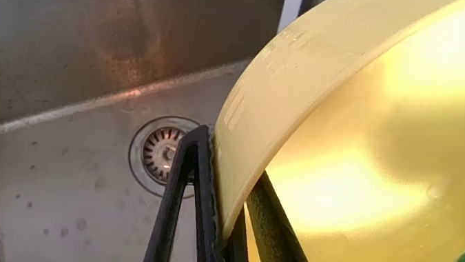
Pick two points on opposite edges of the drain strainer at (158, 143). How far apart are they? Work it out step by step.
Actual span ≈ 10.0 cm
Edges: (139, 182), (173, 116)
Apparent span = sqrt((173 - 139)^2 + (182 - 116)^2) = 74 px
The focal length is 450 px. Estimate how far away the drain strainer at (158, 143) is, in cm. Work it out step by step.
Distance from the camera = focal length * actual span / apparent span = 450 * 10.0 / 74 = 60.8 cm
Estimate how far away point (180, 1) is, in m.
0.485
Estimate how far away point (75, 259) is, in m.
0.511
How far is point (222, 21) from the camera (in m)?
0.539
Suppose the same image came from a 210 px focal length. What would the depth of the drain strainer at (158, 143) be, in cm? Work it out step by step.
Distance from the camera = focal length * actual span / apparent span = 210 * 10.0 / 74 = 28.4 cm
